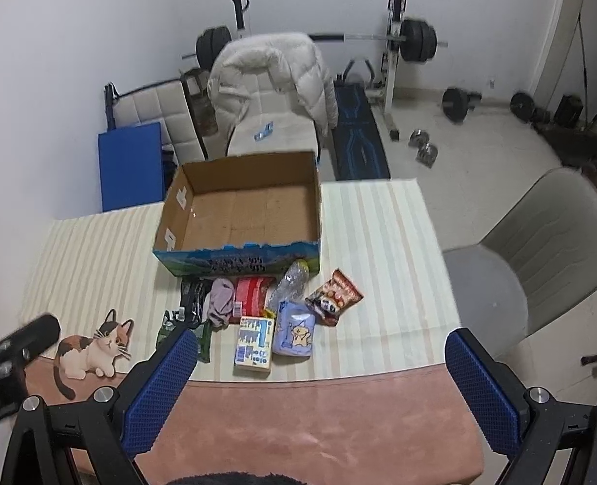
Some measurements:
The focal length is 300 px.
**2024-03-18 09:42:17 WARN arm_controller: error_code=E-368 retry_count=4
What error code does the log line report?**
The log line reports error code E-368.

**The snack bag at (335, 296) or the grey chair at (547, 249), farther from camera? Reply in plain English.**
The grey chair, I'd say.

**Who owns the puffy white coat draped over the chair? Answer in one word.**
Unknown

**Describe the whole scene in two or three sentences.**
A table with a striped cover holds an open cardboard box and a group of small packages, with a cat picture near its left corner. Chairs stand around the table, and one has a white coat over it. Barbells, dumbbells and a bench are at the back of the room, and black gripper parts with blue pads show at the lower edges.

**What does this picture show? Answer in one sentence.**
It shows a gripper's view of a table with an empty cardboard box and several small packaged items, in a room with weightlifting equipment.

